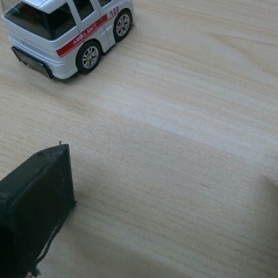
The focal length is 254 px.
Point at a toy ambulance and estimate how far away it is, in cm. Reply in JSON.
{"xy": [64, 32], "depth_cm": 11.0}
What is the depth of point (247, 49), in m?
0.139
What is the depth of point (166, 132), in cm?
11.4
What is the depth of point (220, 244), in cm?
9.1
